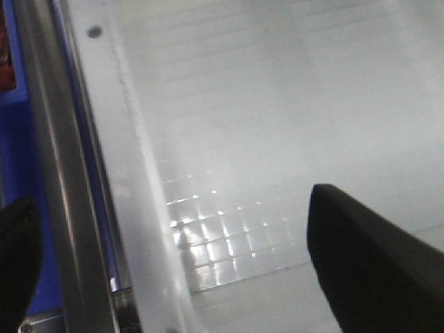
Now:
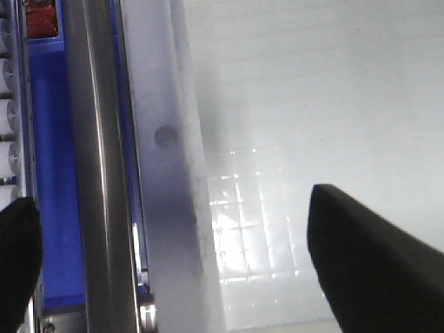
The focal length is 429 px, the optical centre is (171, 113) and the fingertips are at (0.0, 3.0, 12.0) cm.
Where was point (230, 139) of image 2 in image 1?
[175, 126]
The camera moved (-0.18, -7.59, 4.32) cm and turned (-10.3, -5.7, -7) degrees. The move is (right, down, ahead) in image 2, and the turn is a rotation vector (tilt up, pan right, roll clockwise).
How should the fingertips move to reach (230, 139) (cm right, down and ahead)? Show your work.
In image 1: (175, 126)
Lens distortion: small
Without the rotation = (175, 126) rotated by (10.3, 5.7, 7) degrees = (221, 51)
Shift in y = 51 − 139 = -88 px
Pixels from centre = 51 − 113 = -62 px
Depth = (focal length × move down − pixels from centre × move ahead) / shift = (429 × (-7.59) − (-62) × 4.32) / (-88) = (-3256.11 − (-267.84)) / (-88) = -2988.27 / (-88) = 34.0 cm
Right of the camera = (x − centre x) × depth / focal length = (230 − 171) × 34.0 / 429 = 4.7 cm
Down from the camera = (y − centre y) × depth / focal length = (139 − 113) × 34.0 / 429 = 2.1 cm
Offset = (right, down, depth) − fingertips = (4.7, 2.1, 34.0) − (0.0, 3.0, 12.0) = (4.7, -0.9, 22.0) cm
Would closing now pinch that exact spot? no
